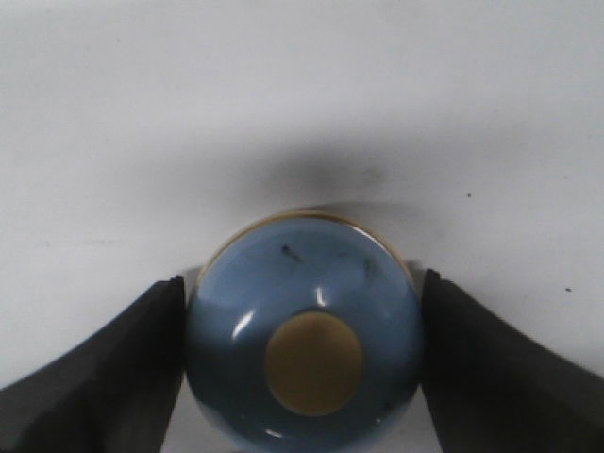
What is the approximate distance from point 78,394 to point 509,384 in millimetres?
69

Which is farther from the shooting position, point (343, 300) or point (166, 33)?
point (166, 33)

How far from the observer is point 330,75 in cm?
14.3

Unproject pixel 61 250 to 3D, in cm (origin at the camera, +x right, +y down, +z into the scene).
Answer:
(-7.1, 1.3, 13.7)

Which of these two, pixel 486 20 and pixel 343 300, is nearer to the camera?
pixel 343 300

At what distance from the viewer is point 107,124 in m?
0.140

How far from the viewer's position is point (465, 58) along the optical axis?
0.145 meters

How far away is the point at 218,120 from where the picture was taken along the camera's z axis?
14.1 cm

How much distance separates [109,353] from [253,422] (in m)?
0.033

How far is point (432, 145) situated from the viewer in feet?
0.469

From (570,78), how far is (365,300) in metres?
0.104

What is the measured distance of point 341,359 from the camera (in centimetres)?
9.3

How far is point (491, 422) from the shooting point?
0.274 feet

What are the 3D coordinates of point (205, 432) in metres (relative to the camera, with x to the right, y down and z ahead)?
(-0.028, 0.065, 0.134)

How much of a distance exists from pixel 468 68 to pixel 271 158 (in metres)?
0.067

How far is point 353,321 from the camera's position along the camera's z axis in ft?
0.313

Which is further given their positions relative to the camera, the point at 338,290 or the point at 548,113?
the point at 548,113

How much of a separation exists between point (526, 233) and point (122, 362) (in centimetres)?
11.8

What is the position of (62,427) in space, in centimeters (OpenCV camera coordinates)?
(-3.5, 3.2, 6.7)

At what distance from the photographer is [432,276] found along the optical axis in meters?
0.135

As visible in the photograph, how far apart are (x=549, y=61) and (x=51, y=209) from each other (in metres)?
0.158
